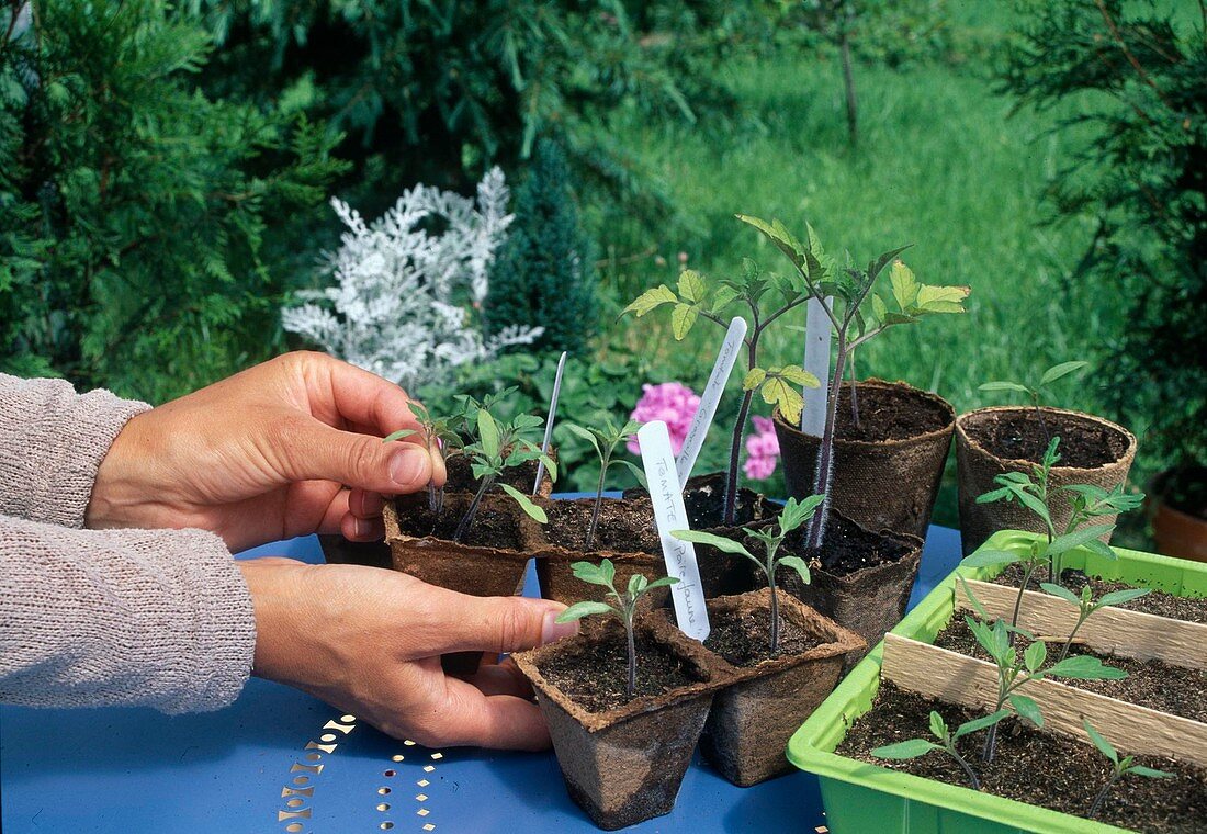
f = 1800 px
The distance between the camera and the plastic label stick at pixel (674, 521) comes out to 31.6 in.
